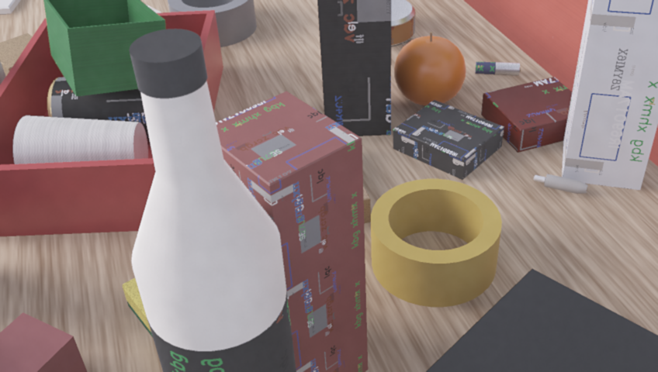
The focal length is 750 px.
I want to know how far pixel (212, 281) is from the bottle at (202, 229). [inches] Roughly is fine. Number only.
1
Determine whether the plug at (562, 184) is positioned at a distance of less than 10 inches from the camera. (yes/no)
No
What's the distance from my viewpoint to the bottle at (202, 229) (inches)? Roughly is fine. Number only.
14
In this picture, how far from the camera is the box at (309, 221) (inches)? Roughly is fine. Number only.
17
